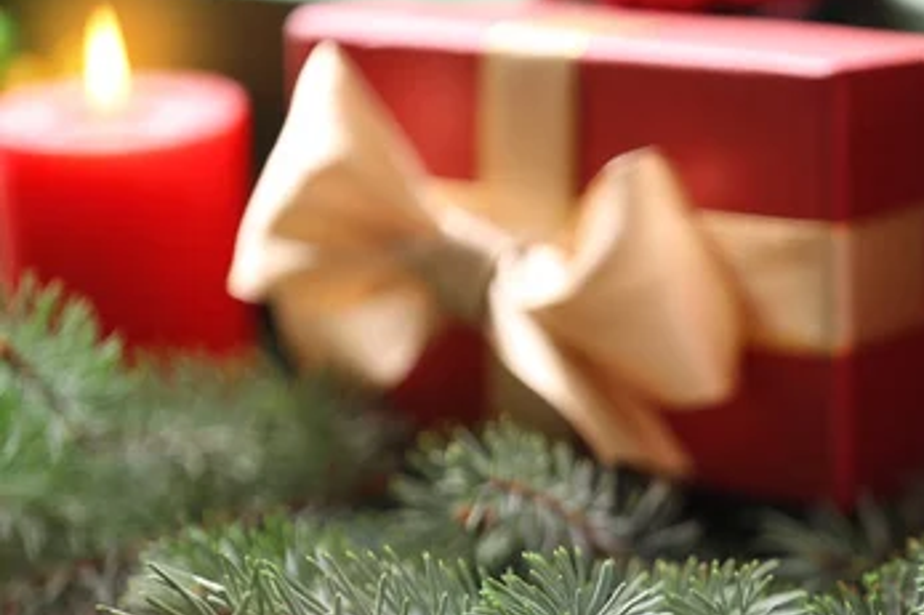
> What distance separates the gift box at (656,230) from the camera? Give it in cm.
Approximately 79.8 centimeters.
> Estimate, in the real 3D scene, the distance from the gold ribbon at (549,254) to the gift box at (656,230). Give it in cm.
Approximately 3.8 centimeters.
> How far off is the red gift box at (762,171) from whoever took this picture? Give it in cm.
Approximately 80.2 centimeters.
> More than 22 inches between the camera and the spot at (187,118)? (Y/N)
Y.
